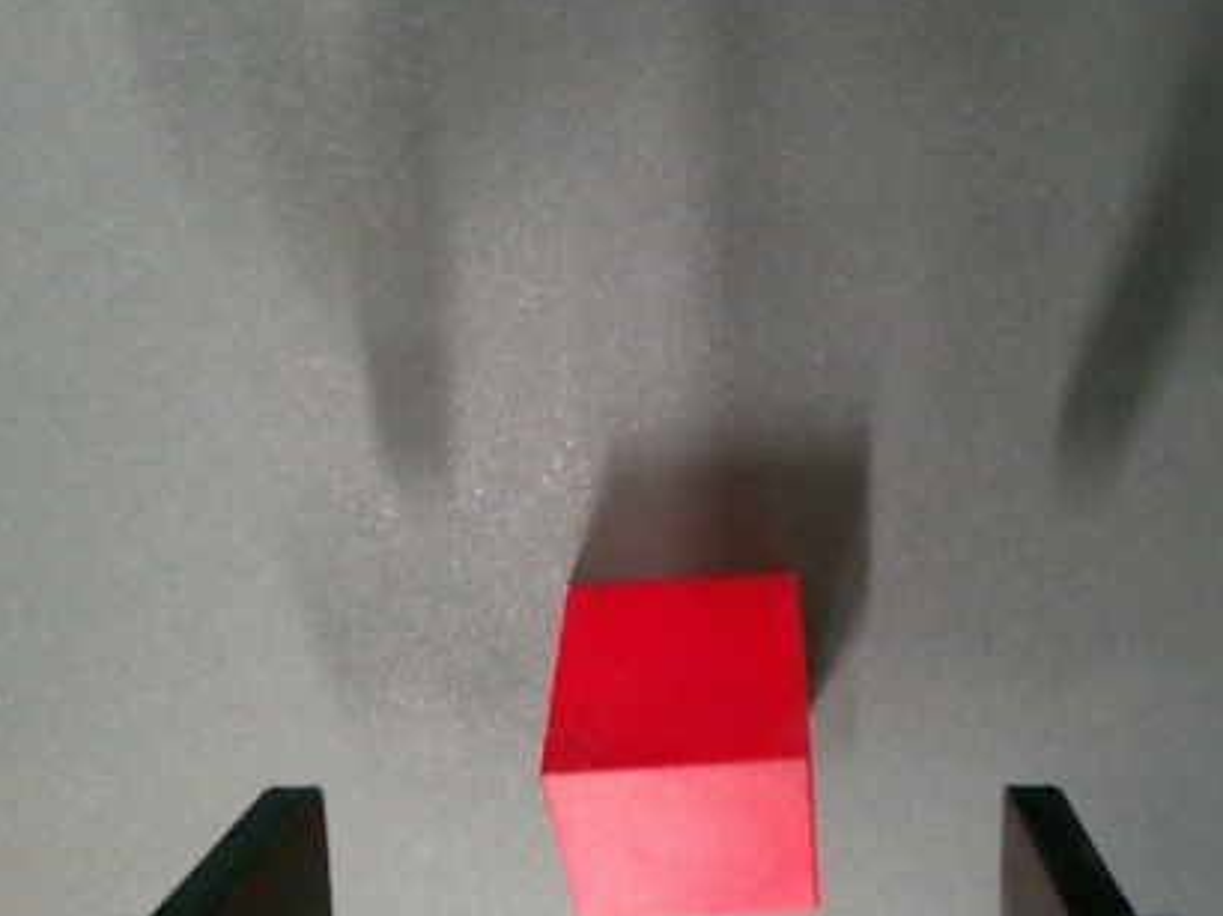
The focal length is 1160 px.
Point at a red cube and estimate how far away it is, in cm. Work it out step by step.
Pixel: (681, 783)
Edge pixels: (545, 759), (810, 742)
Span in the image = sqrt((810 - 545)^2 + (759 - 742)^2) = 266 px
Real span: about 3.4 cm
Distance from the camera = focal length * real span / span in the image = 1160 * 3.4 / 266 = 14.8 cm
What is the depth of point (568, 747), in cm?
15.0
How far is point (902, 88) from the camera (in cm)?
12.8
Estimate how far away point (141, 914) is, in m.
0.226
